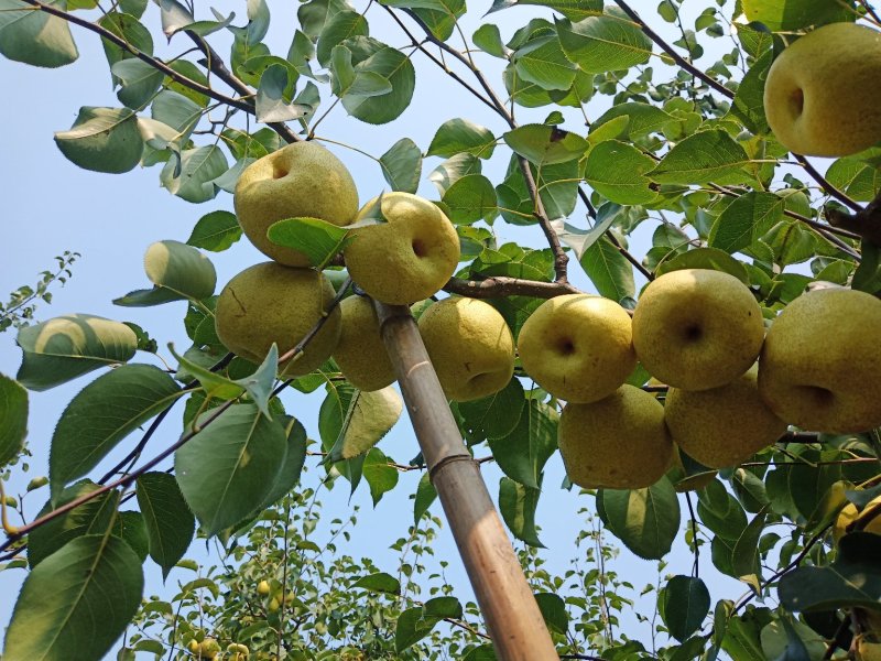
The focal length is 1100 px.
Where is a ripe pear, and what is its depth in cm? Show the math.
Position in the image: (697, 328)
Edge pixels: (633, 327), (763, 329)
Size in the image = sqrt((763 - 633)**2 + (329 - 327)**2) = 130 px
Actual size ~ 8.1 cm
Depth = focal length * actual size / size in the image = 1100 * 8.1 / 130 = 68.5 cm
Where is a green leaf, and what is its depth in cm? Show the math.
Position in the image: (106, 418)
Edge pixels: (49, 469), (162, 370)
Size in the image = sqrt((162 - 49)**2 + (469 - 370)**2) = 150 px
Actual size ~ 9.0 cm
Depth = focal length * actual size / size in the image = 1100 * 9.0 / 150 = 66.0 cm
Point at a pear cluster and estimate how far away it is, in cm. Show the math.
Position in the image: (305, 296)
Edge pixels: (235, 206), (510, 374)
Size in the image = sqrt((510 - 235)**2 + (374 - 206)**2) = 322 px
Actual size ~ 21.5 cm
Depth = focal length * actual size / size in the image = 1100 * 21.5 / 322 = 73.4 cm
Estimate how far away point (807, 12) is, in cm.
65.1
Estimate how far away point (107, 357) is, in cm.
70.9
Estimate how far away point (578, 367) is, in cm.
71.6
